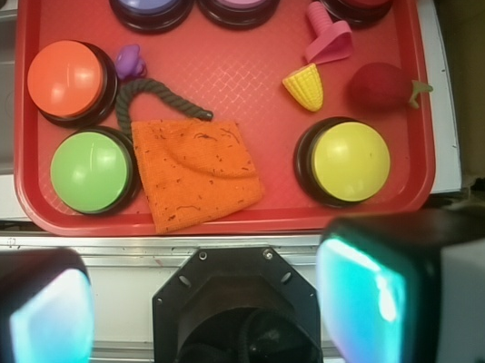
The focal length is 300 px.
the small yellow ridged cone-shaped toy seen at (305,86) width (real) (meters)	0.030
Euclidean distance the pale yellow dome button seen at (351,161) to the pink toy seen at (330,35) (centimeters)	11.5
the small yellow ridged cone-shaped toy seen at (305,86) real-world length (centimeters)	4.4
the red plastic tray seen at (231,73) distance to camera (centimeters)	30.0
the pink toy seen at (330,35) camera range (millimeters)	266
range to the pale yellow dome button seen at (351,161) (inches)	10.3
